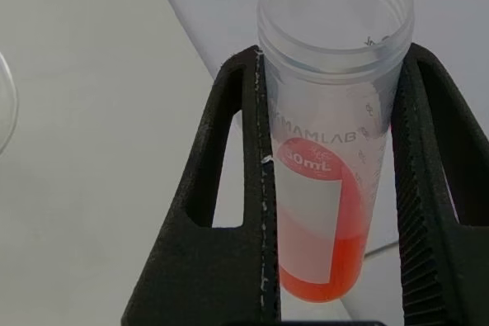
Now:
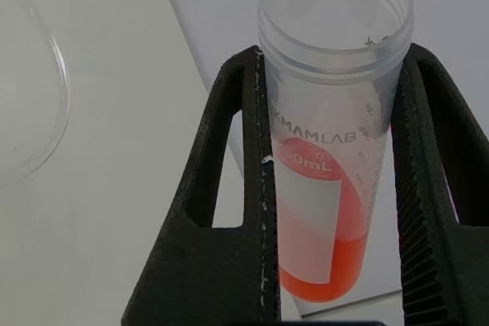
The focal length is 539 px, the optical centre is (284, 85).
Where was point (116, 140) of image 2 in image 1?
[116, 129]
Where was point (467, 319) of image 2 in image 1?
on the gripper
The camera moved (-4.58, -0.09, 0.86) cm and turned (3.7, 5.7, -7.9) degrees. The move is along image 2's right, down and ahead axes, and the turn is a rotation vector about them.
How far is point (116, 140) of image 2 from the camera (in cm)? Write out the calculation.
Match in image 1: (116, 129)
Lens distortion: small
Without the rotation = (116, 129) rotated by (-3.7, -5.7, 7.9) degrees = (47, 138)
Disparity in x = 47 - 116 = -69 px
Pixels from centre = 47 - 284 = -237 px
Depth = (focal length · move right - pixels from centre · move ahead) / disparity = (539 · (-4.58) - (-237) · 0.86) / (-69) = (-2468.62 - (-203.82)) / (-69) = -2264.8 / (-69) = 32.8 cm
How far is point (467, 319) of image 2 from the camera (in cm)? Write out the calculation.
Match in image 1: it moves with the camera, so can't triangulate
Depth ≈ 6.7 cm
